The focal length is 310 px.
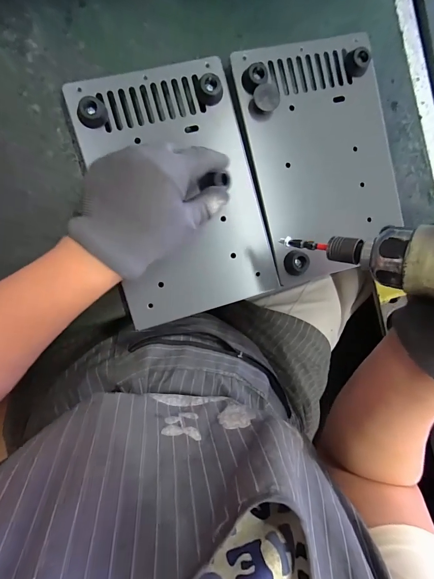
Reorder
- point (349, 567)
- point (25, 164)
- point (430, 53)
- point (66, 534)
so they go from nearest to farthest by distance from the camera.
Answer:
point (66, 534) < point (349, 567) < point (25, 164) < point (430, 53)

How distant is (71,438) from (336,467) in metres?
0.248

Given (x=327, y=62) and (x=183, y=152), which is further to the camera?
(x=327, y=62)

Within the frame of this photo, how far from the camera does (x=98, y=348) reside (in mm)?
380

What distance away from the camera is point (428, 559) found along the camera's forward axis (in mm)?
207

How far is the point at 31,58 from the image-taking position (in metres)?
0.286

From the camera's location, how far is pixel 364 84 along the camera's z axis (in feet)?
1.060

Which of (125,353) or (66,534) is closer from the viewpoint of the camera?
(66,534)

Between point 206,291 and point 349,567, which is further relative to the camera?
point 206,291

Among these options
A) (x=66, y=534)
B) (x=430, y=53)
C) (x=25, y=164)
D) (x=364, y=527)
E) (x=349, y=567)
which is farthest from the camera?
(x=430, y=53)

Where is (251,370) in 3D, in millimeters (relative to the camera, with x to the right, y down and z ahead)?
(40, 95, 369)

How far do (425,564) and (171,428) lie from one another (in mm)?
189

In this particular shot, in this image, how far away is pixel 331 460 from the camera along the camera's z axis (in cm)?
31.7

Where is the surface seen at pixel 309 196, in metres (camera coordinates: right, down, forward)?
(0.094, -0.095, 0.322)

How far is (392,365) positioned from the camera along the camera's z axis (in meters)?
0.226

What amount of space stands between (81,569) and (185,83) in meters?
0.361

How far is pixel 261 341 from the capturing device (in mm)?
471

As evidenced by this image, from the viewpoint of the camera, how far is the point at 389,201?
13.15 inches

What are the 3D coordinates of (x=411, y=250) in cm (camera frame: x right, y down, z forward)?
(11.1, -2.2, 17.9)

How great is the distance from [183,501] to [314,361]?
1.114 feet

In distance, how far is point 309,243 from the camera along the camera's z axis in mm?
245

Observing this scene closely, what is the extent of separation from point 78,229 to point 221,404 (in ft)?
0.640

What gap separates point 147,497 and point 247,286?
19.4cm
